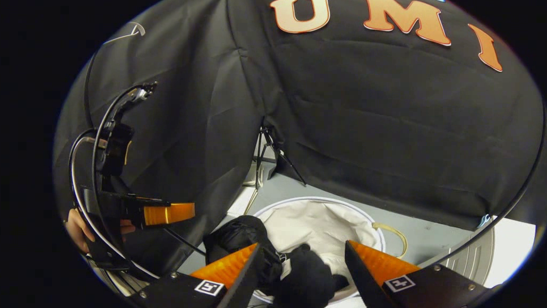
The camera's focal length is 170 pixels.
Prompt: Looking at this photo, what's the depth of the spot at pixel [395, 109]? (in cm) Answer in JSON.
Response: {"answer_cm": 55.9}

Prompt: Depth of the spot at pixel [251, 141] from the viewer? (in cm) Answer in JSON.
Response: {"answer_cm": 113.0}

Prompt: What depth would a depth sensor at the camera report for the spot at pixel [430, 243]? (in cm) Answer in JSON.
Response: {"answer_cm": 47.5}

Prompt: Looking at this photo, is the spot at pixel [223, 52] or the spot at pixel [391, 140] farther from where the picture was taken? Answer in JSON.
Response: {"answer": "spot at pixel [223, 52]"}

